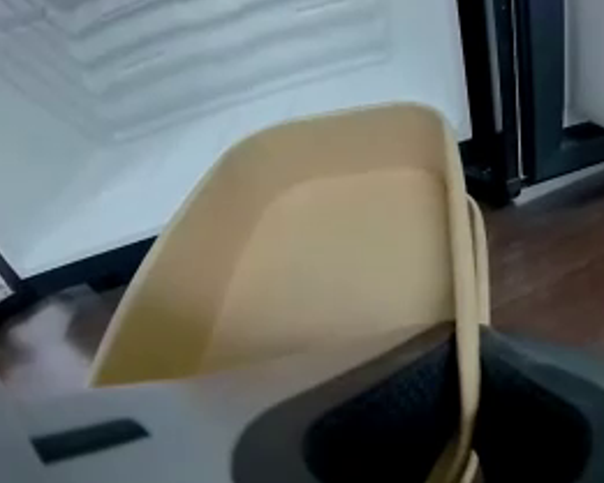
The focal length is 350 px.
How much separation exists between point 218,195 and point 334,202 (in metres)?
0.057

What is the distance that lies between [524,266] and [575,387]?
0.139 meters

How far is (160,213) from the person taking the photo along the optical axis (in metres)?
0.266

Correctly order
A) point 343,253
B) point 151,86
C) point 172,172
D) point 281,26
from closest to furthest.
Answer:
1. point 343,253
2. point 172,172
3. point 281,26
4. point 151,86

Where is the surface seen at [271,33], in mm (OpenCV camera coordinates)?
(-48, -219, 359)

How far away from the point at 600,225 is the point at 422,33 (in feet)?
0.613

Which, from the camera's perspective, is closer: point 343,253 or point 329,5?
point 343,253

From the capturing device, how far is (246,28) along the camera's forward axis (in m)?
0.358

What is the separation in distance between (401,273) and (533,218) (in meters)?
0.122

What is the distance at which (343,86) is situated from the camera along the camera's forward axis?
13.15 inches

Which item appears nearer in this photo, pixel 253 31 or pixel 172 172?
pixel 172 172

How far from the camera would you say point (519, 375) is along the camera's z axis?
0.073m

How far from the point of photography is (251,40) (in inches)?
14.39

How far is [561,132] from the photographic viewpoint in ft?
0.489

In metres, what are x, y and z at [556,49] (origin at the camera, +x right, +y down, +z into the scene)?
(0.116, -0.091, 0.118)

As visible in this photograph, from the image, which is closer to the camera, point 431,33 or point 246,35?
point 431,33

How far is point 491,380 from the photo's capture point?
0.280ft

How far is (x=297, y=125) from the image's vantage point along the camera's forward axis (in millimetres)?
175

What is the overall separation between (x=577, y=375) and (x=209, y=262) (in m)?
0.158

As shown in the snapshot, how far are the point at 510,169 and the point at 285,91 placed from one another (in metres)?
0.280

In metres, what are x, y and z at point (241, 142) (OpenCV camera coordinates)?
(-0.032, -0.048, 0.182)

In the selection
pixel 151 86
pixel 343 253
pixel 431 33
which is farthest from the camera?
pixel 151 86

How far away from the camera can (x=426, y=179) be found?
0.163 m
